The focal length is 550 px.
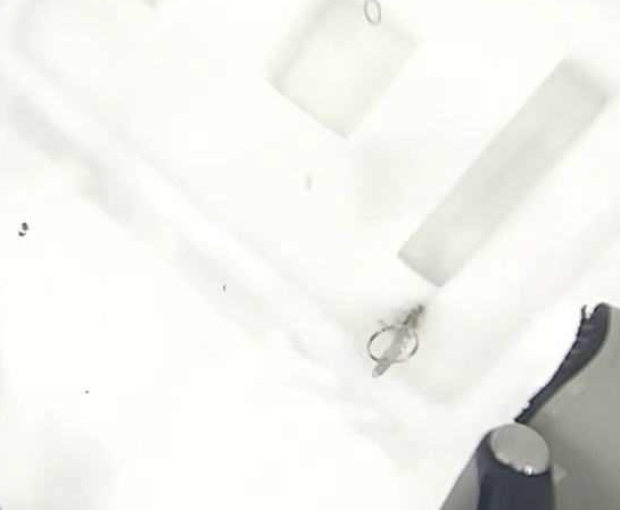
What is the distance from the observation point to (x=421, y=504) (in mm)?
271

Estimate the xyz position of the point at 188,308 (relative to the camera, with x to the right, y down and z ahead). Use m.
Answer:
(-0.069, 0.029, 0.294)

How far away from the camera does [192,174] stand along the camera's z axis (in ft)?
0.815

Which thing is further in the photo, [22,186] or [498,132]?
[22,186]

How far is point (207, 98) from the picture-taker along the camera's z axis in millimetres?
248

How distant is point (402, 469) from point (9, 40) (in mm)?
292

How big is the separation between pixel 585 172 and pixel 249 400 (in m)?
0.191

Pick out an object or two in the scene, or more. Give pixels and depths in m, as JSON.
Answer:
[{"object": "key", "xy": [394, 340], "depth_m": 0.238}]

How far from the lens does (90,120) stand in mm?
254

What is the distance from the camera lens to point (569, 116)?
0.223 meters

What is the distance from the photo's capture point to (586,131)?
22.2 centimetres

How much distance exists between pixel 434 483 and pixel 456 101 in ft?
0.590

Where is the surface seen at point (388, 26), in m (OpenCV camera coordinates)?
(0.031, -0.095, 0.234)

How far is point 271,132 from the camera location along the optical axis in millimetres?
245

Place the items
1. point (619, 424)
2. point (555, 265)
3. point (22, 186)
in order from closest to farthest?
point (619, 424) < point (555, 265) < point (22, 186)

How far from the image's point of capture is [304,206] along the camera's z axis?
0.243m

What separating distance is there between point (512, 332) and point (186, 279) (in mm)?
165

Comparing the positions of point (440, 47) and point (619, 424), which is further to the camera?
point (440, 47)
